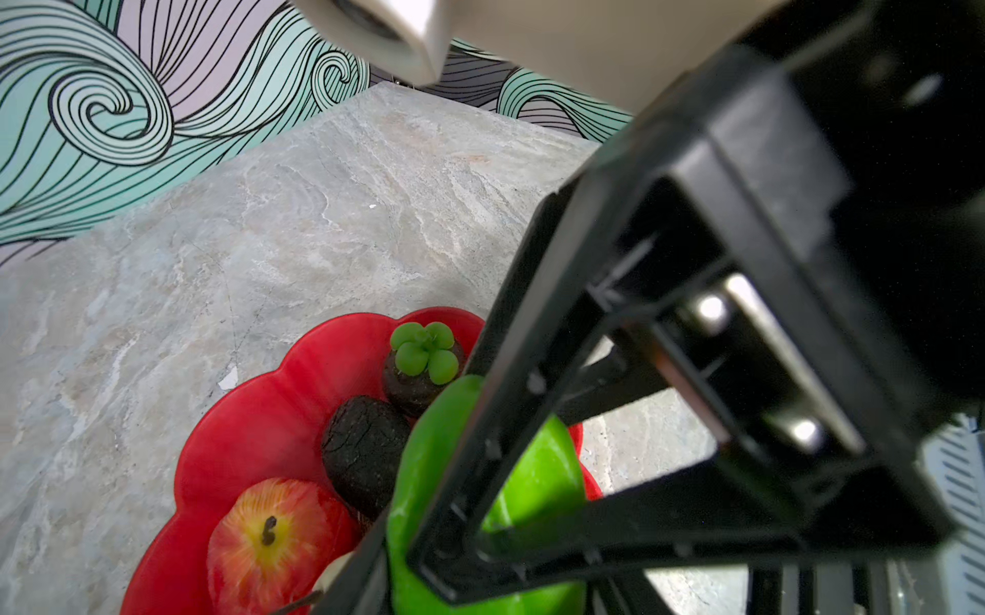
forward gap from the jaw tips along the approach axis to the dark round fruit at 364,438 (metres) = 0.09
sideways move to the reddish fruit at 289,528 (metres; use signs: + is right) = -0.09
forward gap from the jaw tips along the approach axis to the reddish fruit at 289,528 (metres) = 0.05
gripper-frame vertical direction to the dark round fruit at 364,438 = down
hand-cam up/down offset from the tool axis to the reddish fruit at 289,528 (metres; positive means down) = +0.07
